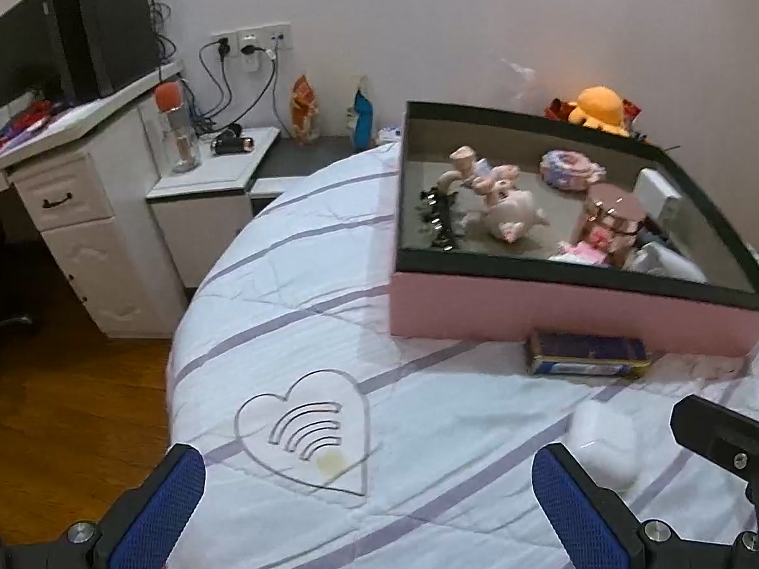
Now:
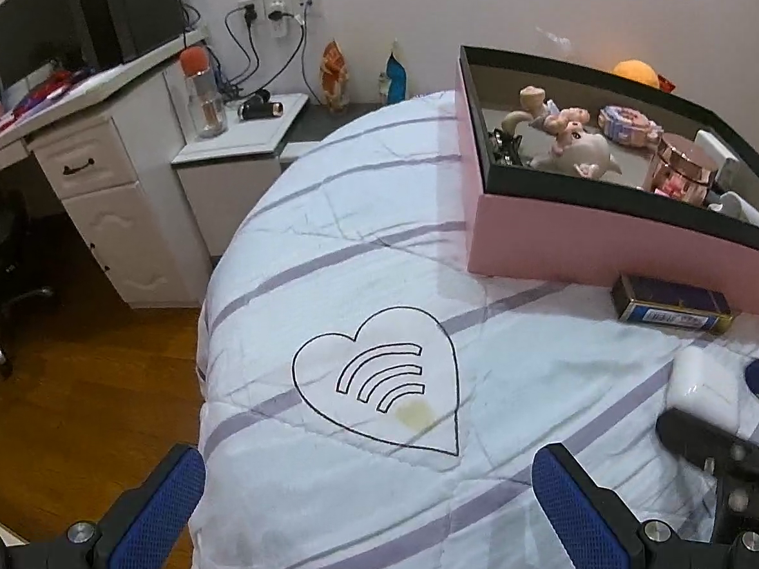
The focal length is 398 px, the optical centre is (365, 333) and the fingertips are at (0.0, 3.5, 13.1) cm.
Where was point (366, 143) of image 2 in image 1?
[313, 205]
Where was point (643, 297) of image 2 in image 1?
[550, 352]
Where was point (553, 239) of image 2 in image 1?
[462, 306]
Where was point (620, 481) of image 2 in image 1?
[511, 519]
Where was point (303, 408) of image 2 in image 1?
[243, 455]
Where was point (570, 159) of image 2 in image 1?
[496, 218]
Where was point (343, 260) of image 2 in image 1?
[281, 326]
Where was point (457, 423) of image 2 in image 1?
[365, 469]
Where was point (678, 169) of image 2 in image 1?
[604, 222]
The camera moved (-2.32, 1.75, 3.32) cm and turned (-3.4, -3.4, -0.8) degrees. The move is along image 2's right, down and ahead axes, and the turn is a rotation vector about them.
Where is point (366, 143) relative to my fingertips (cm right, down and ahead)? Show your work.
In image 1: (313, 205)
Lens distortion: too large to triangulate
Depth by eye ≈ 26.7 cm
Right of the camera ≈ 0.1 cm
Down from the camera ≈ -13.8 cm
Offset = (right, down, depth) − fingertips = (0.1, -13.8, 26.7) − (0.0, 3.5, 13.1) = (0.1, -17.3, 13.6) cm
If I closed now, would that point be between the fingertips? no
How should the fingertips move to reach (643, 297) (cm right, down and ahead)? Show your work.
In image 1: (550, 352)
Lens distortion: too large to triangulate
Depth by eye ≈ 15.6 cm
Right of the camera ≈ 13.3 cm
Down from the camera ≈ -1.7 cm
Offset = (right, down, depth) − fingertips = (13.3, -1.7, 15.6) − (0.0, 3.5, 13.1) = (13.3, -5.2, 2.5) cm
If I closed now, would that point be between the fingertips? no
